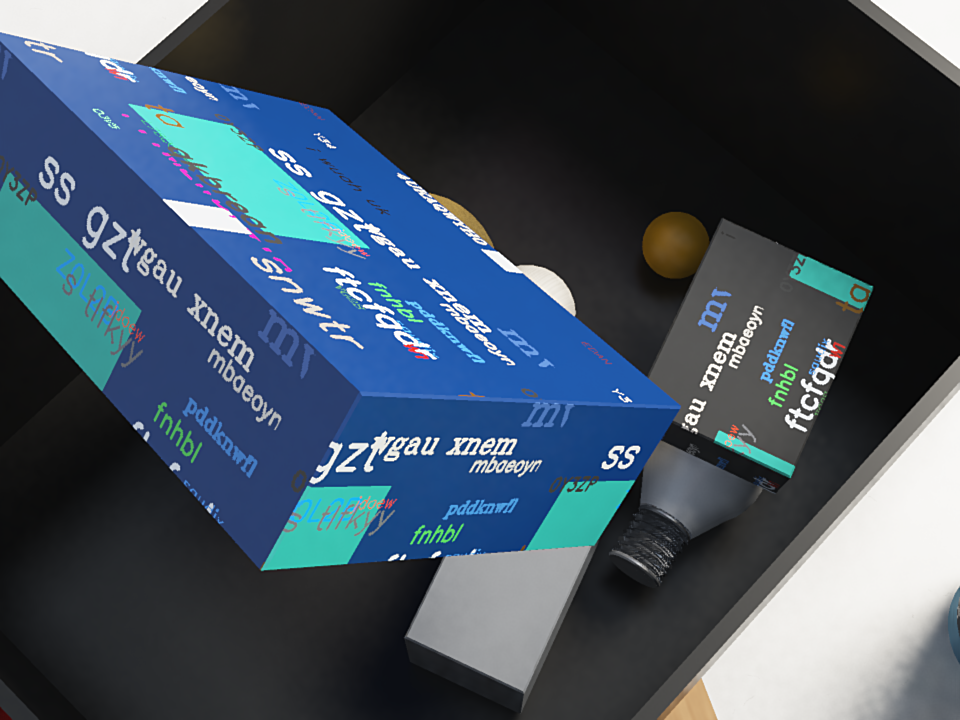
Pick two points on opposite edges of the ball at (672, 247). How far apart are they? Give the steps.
Real span ~ 3.0 cm
Edge pixels: (660, 274), (688, 214)
Apparent span = sqrt((688 - 660)**2 + (274 - 214)**2) = 66 px
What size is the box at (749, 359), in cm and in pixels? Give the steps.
Real span ~ 9.2 cm
Edge pixels: (704, 459), (797, 253)
Apparent span = sqrt((797 - 704)**2 + (459 - 253)**2) = 226 px
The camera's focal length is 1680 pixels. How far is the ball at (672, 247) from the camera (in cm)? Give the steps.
Distance = focal length * real span / apparent span = 1680 * 3.0 / 66 = 76.4 cm
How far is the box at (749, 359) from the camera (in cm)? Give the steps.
Distance = focal length * real span / apparent span = 1680 * 9.2 / 226 = 68.4 cm
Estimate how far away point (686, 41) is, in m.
0.75
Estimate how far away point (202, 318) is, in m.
0.47
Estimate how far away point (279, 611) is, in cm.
72.6
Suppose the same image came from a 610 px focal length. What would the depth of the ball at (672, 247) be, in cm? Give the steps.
Distance = focal length * real span / apparent span = 610 * 3.0 / 66 = 27.7 cm
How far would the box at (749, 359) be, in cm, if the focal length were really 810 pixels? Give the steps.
Distance = focal length * real span / apparent span = 810 * 9.2 / 226 = 33.0 cm
